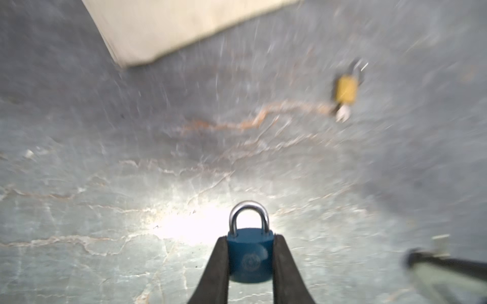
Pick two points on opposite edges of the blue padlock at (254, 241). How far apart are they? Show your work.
Physical size ≈ 2.3 cm
Opposite edges: (227, 241), (273, 241)
Size in pixels = 273 − 227 = 46 px
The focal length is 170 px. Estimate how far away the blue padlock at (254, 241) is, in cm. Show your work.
Distance from the camera = focal length × physical size ÷ size in pixels = 170 × 2.3 ÷ 46 = 8.5 cm
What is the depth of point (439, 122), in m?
0.242
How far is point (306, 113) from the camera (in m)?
0.190
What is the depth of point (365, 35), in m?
0.201
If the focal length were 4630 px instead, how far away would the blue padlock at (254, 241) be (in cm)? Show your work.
Distance from the camera = focal length × physical size ÷ size in pixels = 4630 × 2.3 ÷ 46 = 231.5 cm
